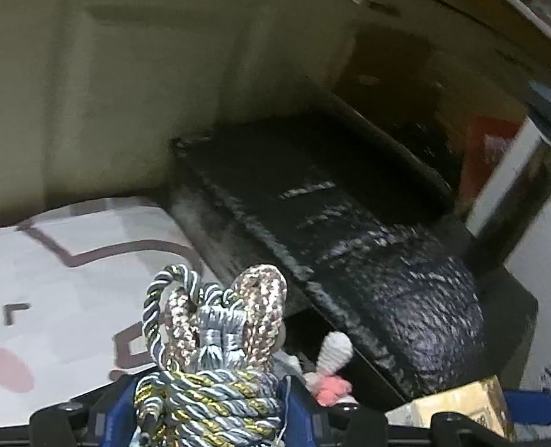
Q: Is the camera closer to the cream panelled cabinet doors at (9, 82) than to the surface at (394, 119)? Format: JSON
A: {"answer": true}
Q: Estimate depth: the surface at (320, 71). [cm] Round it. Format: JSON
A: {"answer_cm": 57}
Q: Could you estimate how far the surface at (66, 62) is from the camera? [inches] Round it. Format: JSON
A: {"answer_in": 14}
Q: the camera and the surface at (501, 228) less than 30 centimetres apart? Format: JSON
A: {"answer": false}
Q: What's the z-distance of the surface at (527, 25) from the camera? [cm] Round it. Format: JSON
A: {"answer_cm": 83}
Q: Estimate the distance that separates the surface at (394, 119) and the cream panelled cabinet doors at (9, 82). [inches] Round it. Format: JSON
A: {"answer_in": 22}
